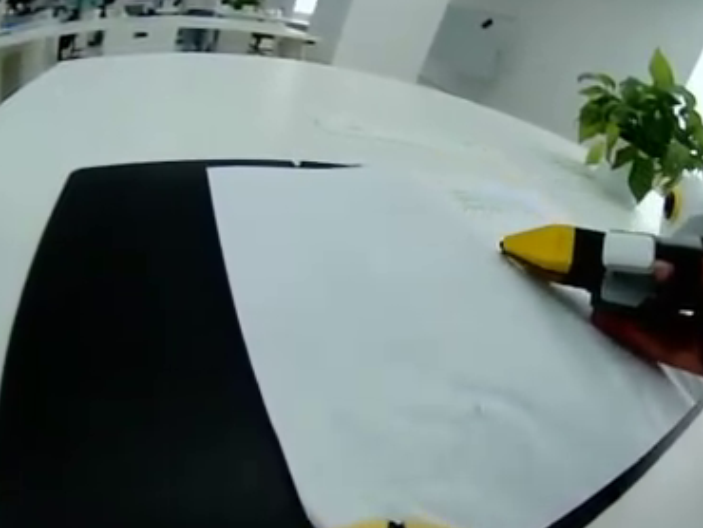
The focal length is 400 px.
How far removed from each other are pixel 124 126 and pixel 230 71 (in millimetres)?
373

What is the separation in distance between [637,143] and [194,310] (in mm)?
902

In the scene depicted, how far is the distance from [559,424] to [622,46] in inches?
115.33

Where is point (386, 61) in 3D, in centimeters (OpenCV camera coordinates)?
(21.9, -151.4, 270.1)

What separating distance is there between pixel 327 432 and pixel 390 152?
35.0cm

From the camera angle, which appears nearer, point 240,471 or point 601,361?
point 240,471

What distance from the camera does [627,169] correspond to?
714 mm

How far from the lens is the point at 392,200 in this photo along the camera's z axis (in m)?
0.305

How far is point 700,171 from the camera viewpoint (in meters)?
0.649

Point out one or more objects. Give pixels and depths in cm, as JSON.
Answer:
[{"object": "potted plant", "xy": [650, 118], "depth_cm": 66.7}]

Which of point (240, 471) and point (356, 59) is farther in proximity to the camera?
point (356, 59)

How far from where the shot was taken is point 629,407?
17.4cm

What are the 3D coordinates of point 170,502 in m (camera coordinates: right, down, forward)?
(-0.060, 0.071, 0.100)

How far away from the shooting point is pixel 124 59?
674mm

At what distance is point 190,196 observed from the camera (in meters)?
0.250

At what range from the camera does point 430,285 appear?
0.224 meters

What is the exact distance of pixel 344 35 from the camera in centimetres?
244.4

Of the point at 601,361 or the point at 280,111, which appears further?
the point at 280,111
